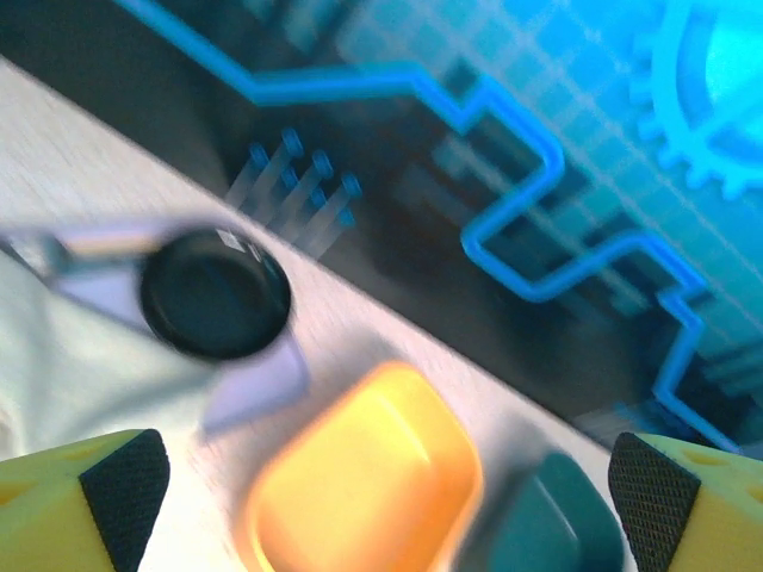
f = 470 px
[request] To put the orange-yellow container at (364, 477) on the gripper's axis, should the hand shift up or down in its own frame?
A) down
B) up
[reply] A
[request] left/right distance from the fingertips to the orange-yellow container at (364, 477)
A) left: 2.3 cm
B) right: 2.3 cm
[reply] A
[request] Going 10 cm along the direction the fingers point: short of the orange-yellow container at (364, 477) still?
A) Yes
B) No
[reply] A
